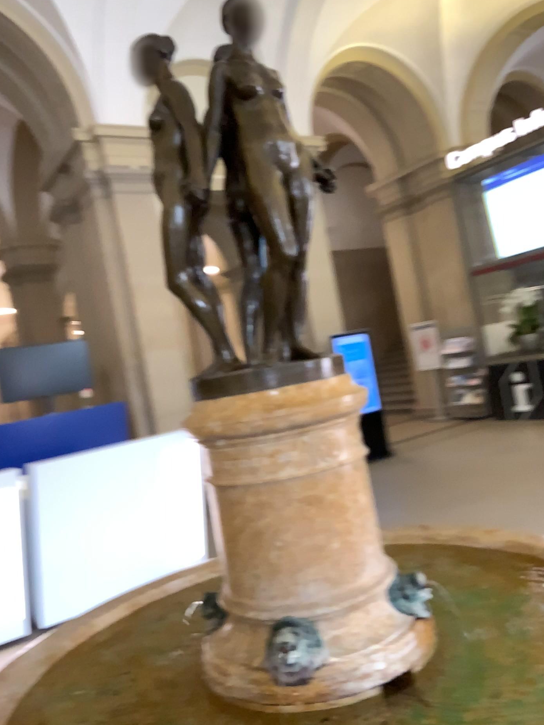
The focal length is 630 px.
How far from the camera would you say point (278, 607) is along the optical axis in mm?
1593

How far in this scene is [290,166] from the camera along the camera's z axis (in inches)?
64.9

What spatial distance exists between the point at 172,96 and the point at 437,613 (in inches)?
66.7

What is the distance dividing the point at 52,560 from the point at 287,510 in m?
3.44

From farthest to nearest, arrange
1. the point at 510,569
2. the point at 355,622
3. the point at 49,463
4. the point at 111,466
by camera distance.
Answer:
the point at 111,466 → the point at 49,463 → the point at 510,569 → the point at 355,622

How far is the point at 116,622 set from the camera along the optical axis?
2.25 m

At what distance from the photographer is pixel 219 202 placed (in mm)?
1825

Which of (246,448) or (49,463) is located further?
(49,463)

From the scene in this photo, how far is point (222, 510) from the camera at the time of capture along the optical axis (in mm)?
1662

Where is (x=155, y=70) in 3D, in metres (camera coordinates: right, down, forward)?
(-0.33, -0.82, 1.76)

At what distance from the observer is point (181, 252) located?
1.72 metres

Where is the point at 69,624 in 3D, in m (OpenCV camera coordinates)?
(-0.69, 0.90, 2.17)

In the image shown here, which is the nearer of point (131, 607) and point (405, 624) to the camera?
point (405, 624)

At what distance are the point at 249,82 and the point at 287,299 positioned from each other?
57 cm

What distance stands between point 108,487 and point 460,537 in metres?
3.14

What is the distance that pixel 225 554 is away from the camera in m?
1.66

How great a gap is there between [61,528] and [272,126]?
3.73 meters

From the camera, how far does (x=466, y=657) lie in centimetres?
171

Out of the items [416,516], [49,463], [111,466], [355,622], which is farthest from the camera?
[111,466]

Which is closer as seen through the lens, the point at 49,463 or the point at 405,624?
the point at 405,624

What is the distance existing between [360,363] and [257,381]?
0.33m

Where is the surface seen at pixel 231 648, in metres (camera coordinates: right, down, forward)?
(-0.10, 0.74, 1.64)

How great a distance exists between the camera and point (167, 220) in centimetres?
171
